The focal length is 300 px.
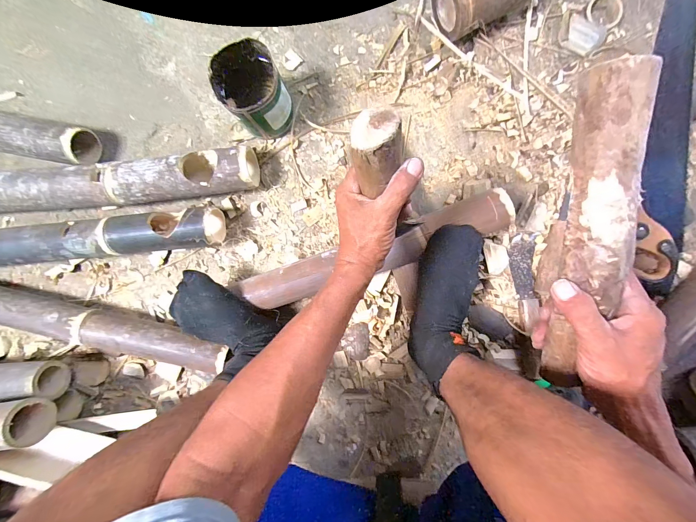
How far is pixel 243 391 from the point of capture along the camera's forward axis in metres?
0.264

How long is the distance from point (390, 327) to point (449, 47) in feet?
1.590

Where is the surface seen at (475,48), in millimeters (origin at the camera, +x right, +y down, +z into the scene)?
(217, -361, 518)

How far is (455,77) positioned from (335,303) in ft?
1.486

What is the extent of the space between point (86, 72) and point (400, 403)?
851 millimetres

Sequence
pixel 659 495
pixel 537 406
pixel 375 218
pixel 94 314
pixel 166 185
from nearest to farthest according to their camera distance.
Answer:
1. pixel 659 495
2. pixel 537 406
3. pixel 375 218
4. pixel 166 185
5. pixel 94 314

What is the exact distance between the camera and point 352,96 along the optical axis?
0.539 metres

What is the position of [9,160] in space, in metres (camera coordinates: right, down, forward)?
(-0.656, -0.195, 0.590)

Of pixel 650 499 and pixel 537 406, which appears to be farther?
pixel 537 406

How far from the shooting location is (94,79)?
0.574 meters

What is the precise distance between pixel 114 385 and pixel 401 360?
0.557 m

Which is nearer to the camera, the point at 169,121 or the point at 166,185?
the point at 166,185

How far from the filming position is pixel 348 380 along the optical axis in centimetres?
55.3

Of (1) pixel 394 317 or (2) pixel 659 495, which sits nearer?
(2) pixel 659 495

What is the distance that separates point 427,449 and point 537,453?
1.291 feet

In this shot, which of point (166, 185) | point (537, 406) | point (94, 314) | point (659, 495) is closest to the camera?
point (659, 495)

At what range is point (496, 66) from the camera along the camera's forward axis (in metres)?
0.513

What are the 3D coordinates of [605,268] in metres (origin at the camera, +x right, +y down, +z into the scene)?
(0.215, 0.006, 0.254)

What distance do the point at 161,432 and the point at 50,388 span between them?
1.268ft

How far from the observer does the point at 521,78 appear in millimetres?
510

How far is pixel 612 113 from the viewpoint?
9.24 inches

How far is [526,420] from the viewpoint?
23.4 cm

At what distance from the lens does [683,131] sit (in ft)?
1.473
